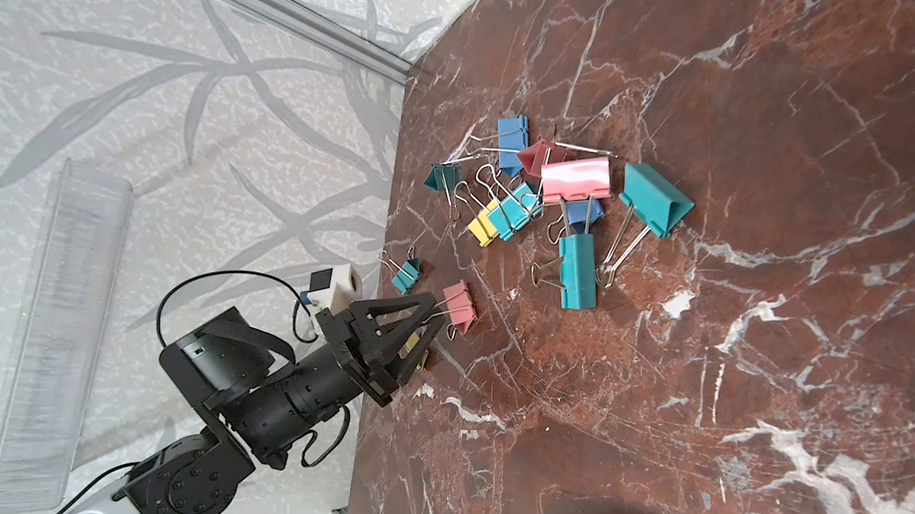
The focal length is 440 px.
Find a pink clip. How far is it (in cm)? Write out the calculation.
Position in the image: (574, 181)
Opposite edges: (541, 185), (609, 177)
Size in the image = √((609 − 541)² + (185 − 177)²) = 68 px
Actual size ≈ 5.0 cm
Distance from the camera = focal length × actual size ÷ size in the image = 440 × 5.0 ÷ 68 = 32.4 cm
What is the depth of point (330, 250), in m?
0.729
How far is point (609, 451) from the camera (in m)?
0.300
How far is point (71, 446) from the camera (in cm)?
52.9
